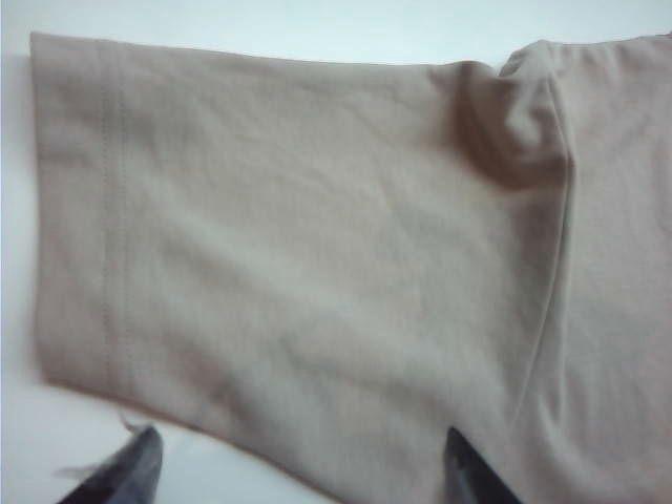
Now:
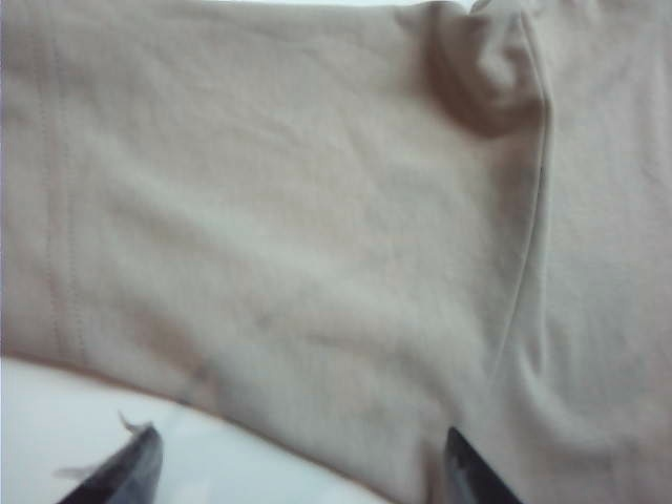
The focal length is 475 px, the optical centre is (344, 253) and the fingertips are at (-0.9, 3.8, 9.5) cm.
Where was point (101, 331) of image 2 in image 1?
[149, 365]
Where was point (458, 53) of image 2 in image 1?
[486, 111]
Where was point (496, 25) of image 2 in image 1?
[524, 88]
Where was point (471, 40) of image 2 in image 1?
[501, 101]
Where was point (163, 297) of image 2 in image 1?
[207, 335]
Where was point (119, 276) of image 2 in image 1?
[168, 314]
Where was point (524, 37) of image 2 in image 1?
[550, 100]
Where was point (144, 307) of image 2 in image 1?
[189, 343]
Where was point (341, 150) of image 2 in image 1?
[374, 198]
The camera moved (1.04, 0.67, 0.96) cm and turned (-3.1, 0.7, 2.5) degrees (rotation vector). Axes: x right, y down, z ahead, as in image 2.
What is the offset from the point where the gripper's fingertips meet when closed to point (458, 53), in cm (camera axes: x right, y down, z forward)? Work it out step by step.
Same point in image 1: (486, 111)
Lens distortion: small
Corrected for the turn = (486, 111) rotated by (3.1, -0.7, -2.5) degrees = (475, 77)
Shift in y = 77 - 53 = 24 px
Pixels from centre = 77 - 253 = -176 px
Depth = (focal length * move down - pixels from centre * move ahead) / shift = (475 * 0.67 - (-176) * 0.96) / 24 = (318.25 - (-168.96)) / 24 = 487.21 / 24 = 20.3 cm
Right of the camera = (x - centre x) * depth / focal length = (458 - 344) * 20.3 / 475 = 4.9 cm
Down from the camera = (y - centre y) * depth / focal length = (53 - 253) * 20.3 / 475 = -8.5 cm
Offset = (right, down, depth) - fingertips = (4.9, -8.5, 20.3) - (-0.9, 3.8, 9.5) = (5.8, -12.3, 10.8) cm
If I closed now, would that point be between the fingertips? no
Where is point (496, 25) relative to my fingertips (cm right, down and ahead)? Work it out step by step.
Same point in image 1: (524, 88)
Lens distortion: small
Corrected for the turn = (524, 88) rotated by (3.1, -0.7, -2.5) degrees = (513, 52)
Shift in y = 52 - 25 = 27 px
Pixels from centre = 52 - 253 = -201 px
Depth = (focal length * move down - pixels from centre * move ahead) / shift = (475 * 0.67 - (-201) * 0.96) / 27 = (318.25 - (-192.96)) / 27 = 511.21 / 27 = 18.9 cm
Right of the camera = (x - centre x) * depth / focal length = (496 - 344) * 18.9 / 475 = 6.0 cm
Down from the camera = (y - centre y) * depth / focal length = (25 - 253) * 18.9 / 475 = -9.1 cm
Offset = (right, down, depth) - fingertips = (6.0, -9.1, 18.9) - (-0.9, 3.8, 9.5) = (6.9, -12.9, 9.4) cm
If I closed now, would that point be between the fingertips? no
